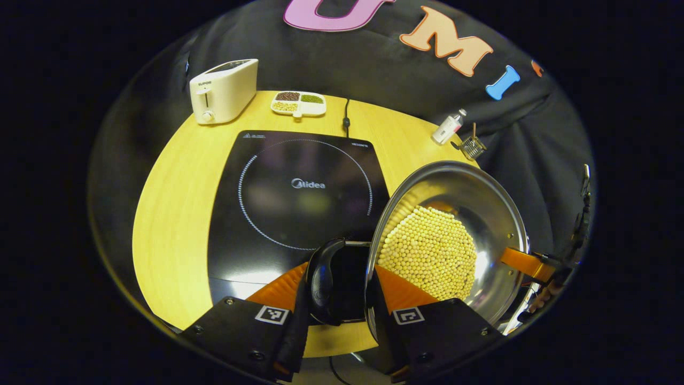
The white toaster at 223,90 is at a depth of 22 cm.
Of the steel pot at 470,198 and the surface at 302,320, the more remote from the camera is the steel pot at 470,198.
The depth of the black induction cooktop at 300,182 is 23 cm.
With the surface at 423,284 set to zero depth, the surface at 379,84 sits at 30 cm.
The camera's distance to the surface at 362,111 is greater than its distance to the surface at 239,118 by 17 cm.
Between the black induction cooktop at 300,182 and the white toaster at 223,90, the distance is 29 cm.
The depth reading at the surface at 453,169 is 18 cm.
